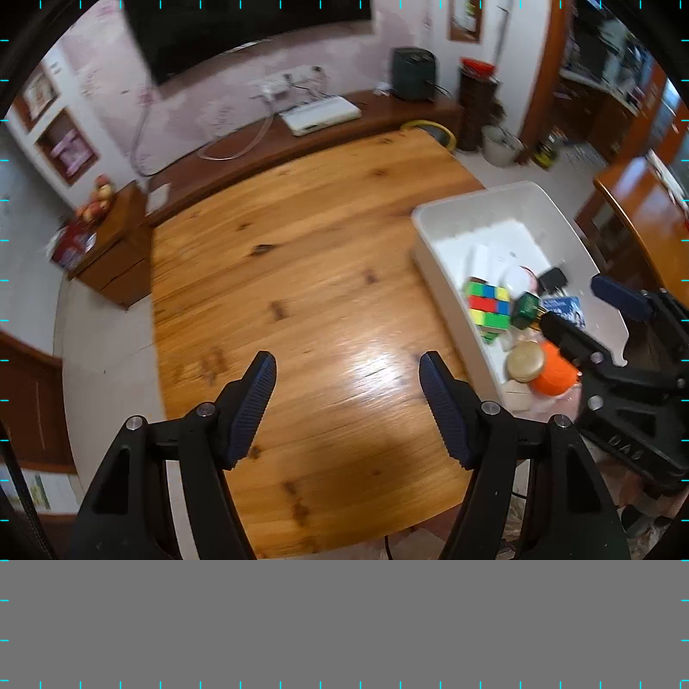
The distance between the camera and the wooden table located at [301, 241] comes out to 40 centimeters.
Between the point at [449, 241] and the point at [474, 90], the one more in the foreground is the point at [449, 241].
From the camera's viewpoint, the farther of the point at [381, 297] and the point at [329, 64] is the point at [329, 64].
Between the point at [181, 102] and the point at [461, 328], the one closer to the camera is the point at [461, 328].
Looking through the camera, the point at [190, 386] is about 32 centimeters away.
